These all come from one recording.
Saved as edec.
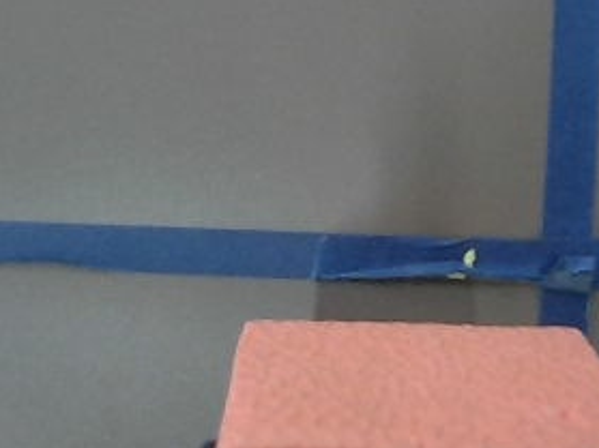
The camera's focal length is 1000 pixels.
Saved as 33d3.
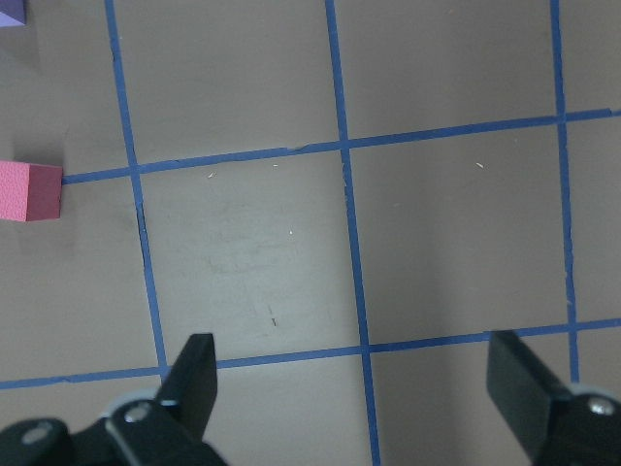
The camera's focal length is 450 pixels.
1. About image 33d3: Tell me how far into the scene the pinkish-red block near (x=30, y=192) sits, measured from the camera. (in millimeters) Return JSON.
{"result_mm": 463}
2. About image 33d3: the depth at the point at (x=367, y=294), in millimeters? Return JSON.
{"result_mm": 528}
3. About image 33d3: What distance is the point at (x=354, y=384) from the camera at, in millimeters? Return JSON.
{"result_mm": 540}
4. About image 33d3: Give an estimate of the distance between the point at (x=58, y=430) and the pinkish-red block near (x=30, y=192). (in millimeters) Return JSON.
{"result_mm": 449}
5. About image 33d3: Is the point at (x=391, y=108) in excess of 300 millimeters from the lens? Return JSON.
{"result": true}
